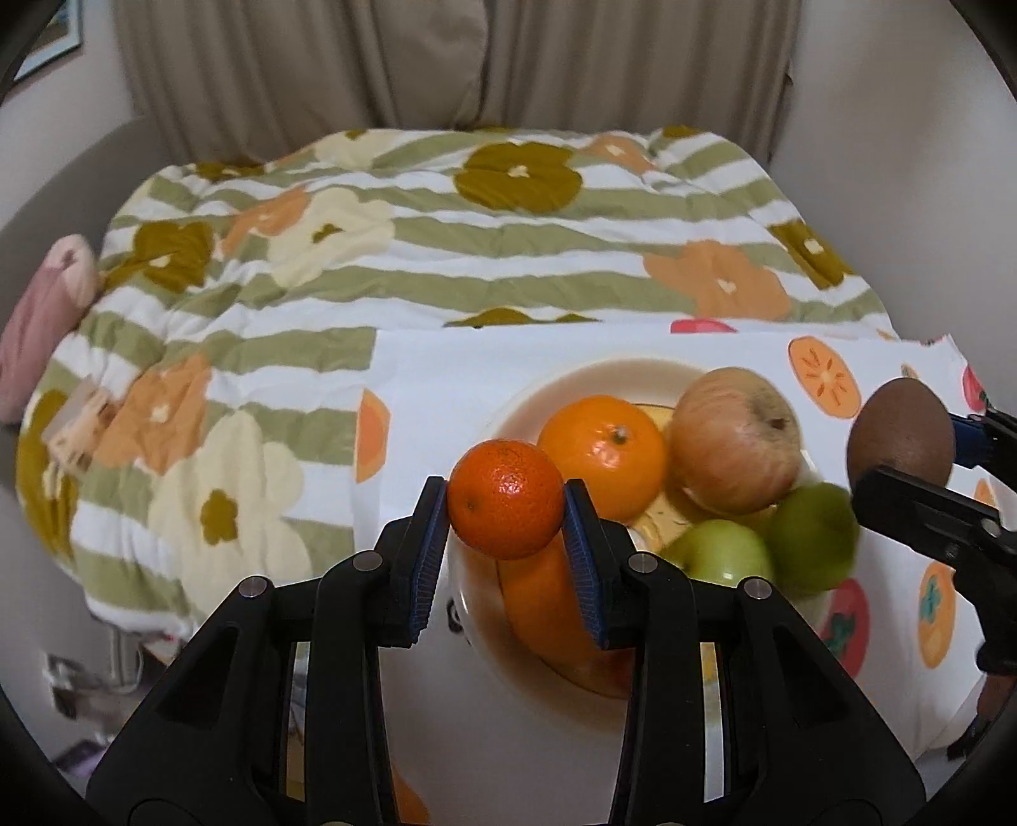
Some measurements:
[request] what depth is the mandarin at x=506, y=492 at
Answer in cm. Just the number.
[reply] 10.3
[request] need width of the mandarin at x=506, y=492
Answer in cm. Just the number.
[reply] 3.4
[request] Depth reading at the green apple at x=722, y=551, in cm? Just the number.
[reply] 12.5
